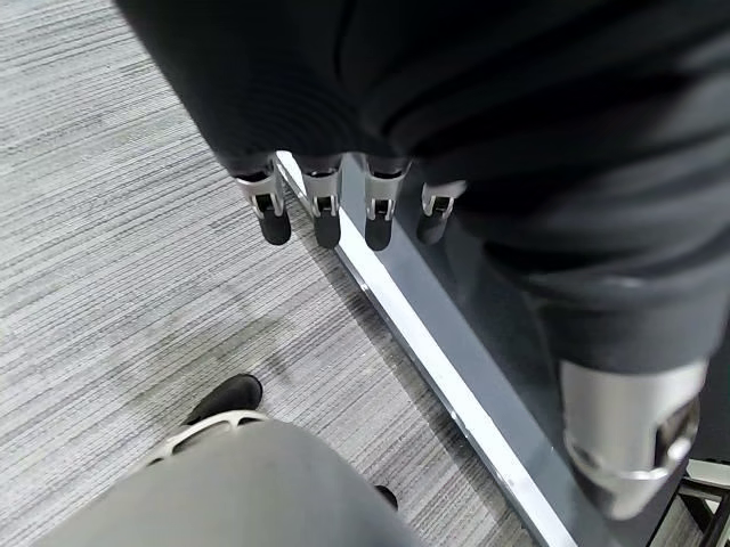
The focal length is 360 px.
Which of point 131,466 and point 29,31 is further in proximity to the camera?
point 29,31

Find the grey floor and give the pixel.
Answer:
(114, 261)

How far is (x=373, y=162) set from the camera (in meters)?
0.11

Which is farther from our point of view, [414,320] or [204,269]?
[204,269]

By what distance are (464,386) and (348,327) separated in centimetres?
22.6

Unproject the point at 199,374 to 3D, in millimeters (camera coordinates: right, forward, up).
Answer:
(-269, 546, -125)

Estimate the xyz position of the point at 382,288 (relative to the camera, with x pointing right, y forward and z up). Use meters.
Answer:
(0.014, 0.502, 0.007)

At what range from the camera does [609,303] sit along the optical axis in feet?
0.24

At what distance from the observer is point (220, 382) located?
553mm

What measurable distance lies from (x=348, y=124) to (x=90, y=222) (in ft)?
2.07

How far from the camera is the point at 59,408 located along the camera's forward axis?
0.48 metres

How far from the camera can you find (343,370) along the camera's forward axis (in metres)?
0.61

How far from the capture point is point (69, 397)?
0.49 m

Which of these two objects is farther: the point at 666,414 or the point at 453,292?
the point at 453,292

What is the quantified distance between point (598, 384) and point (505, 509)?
28.28 inches

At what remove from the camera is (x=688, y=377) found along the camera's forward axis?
0.09m

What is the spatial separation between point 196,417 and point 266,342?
14.6 cm

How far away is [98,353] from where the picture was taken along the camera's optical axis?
51.1cm
